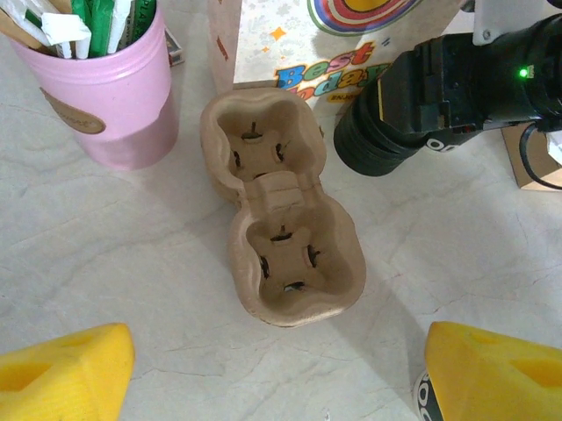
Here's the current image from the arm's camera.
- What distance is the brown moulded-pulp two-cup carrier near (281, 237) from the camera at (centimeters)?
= 32.5
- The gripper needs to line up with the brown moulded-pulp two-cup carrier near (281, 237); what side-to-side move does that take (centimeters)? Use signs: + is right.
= +0.5
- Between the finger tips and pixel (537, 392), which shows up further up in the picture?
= the finger tips
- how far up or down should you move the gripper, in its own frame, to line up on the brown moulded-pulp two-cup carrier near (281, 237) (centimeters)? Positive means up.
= -9.2
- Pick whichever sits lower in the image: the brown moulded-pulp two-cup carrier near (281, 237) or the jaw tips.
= the jaw tips
